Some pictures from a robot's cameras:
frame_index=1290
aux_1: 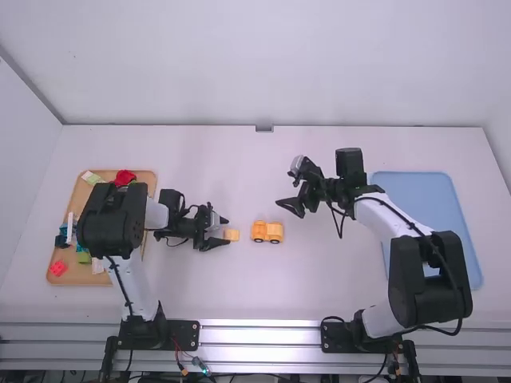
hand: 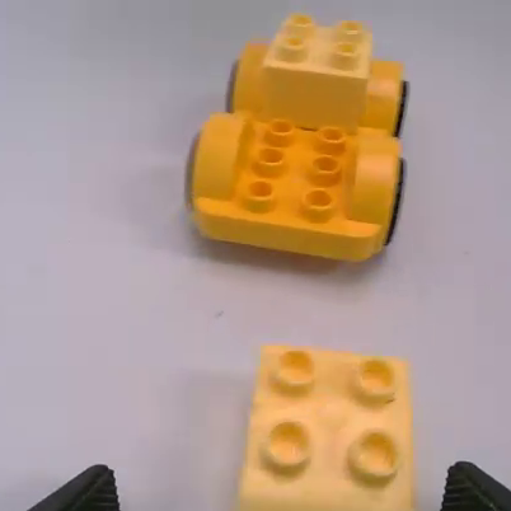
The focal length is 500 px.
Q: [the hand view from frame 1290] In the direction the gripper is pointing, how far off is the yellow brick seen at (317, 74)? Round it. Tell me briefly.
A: About 10 centimetres.
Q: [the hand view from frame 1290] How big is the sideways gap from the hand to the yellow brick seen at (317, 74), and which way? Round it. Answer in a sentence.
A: My estimate is 1 centimetre to the right.
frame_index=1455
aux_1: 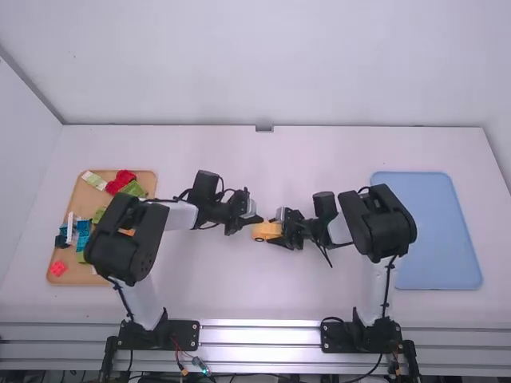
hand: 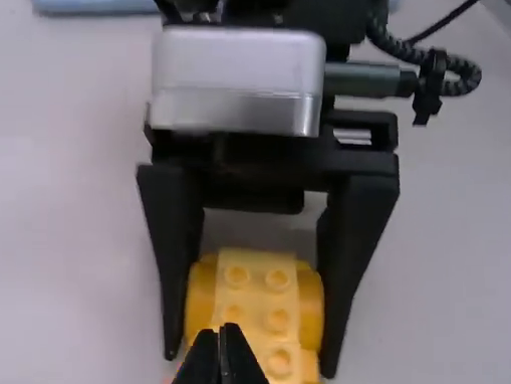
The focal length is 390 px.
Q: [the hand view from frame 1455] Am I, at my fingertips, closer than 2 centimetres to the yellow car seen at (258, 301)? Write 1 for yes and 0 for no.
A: 0
